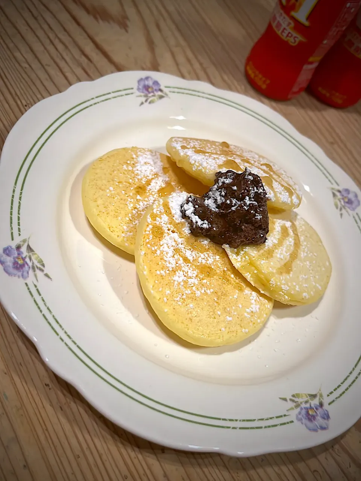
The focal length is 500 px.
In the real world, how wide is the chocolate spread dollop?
Roughly 5.0 centimeters.
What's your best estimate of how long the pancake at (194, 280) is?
I'd put the pancake at (194, 280) at 9.3 centimeters.
